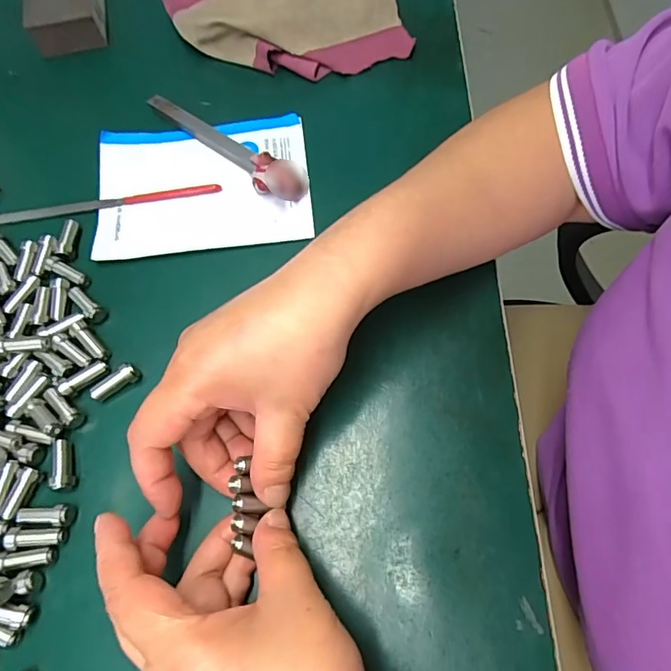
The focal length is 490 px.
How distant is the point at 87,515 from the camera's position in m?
0.265

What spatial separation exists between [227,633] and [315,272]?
14.9cm

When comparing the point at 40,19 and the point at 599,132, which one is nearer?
the point at 599,132

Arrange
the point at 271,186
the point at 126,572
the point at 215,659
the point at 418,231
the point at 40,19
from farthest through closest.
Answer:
the point at 40,19, the point at 271,186, the point at 418,231, the point at 126,572, the point at 215,659

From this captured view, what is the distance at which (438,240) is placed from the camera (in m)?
0.244

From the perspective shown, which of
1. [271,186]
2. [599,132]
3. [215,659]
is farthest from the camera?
[271,186]

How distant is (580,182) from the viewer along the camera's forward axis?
277 mm

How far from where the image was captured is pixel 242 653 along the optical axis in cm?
17.4

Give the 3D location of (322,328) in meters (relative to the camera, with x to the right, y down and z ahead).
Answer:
(-0.005, -0.003, 0.218)

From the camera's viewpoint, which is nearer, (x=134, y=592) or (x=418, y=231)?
(x=134, y=592)

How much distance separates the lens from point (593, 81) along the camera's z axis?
0.265 metres

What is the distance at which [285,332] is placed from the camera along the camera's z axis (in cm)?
21.4

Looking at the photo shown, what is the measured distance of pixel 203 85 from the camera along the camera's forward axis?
396 mm

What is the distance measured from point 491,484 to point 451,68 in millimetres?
304

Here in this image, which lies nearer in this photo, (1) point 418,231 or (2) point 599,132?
(1) point 418,231

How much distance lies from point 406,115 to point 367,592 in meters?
0.312

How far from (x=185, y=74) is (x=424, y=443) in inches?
13.17

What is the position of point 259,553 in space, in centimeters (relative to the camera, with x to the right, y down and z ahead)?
(-3.3, 9.7, 21.6)

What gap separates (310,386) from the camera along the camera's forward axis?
224mm

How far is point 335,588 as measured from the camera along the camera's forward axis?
0.774ft

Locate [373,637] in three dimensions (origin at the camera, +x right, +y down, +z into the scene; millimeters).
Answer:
(18, 144, 226)

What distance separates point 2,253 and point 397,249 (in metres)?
0.257

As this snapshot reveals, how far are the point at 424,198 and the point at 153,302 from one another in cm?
17.5
